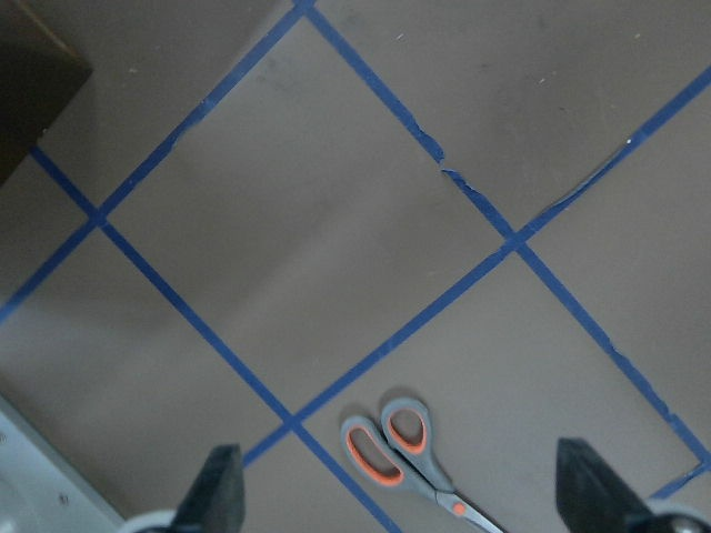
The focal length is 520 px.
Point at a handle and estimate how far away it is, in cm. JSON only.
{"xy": [416, 450], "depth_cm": 42.4}
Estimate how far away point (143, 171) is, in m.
0.42
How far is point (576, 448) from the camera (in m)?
0.14
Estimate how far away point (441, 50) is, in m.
0.38
